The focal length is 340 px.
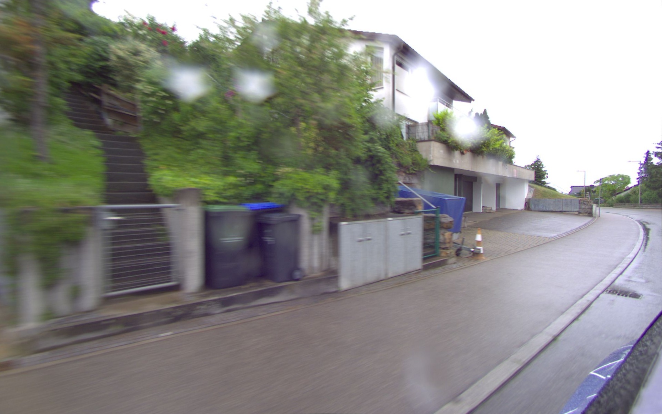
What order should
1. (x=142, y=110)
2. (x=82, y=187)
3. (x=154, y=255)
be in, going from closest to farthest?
(x=82, y=187) → (x=154, y=255) → (x=142, y=110)

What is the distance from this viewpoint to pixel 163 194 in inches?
188

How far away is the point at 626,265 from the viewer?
8.14 meters

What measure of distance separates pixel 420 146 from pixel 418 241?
699 cm

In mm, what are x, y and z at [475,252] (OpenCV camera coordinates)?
(3775, 1203, 8672)

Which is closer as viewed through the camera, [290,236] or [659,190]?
[290,236]

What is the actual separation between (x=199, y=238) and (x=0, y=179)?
2.38 m

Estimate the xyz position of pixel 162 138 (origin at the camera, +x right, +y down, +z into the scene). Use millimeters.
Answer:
(-3311, -1247, 6923)

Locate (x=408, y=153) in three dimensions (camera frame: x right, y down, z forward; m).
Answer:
(2.99, -1.76, 12.51)

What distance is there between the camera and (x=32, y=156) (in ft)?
15.7

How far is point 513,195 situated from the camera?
1190 inches

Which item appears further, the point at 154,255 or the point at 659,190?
the point at 659,190

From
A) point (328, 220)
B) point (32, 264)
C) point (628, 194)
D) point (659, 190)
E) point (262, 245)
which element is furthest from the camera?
point (628, 194)

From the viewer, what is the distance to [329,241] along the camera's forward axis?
5.48m

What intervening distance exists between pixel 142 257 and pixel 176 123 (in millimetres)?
3332

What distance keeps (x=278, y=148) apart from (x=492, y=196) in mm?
24134

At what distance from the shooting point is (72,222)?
10.8 ft

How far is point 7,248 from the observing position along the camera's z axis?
3.04 m

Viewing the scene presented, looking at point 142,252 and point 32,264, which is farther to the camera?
point 142,252

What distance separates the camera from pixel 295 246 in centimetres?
479

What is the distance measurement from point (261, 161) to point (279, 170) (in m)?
0.59

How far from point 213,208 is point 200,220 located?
0.74 feet

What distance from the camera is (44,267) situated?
10.3ft
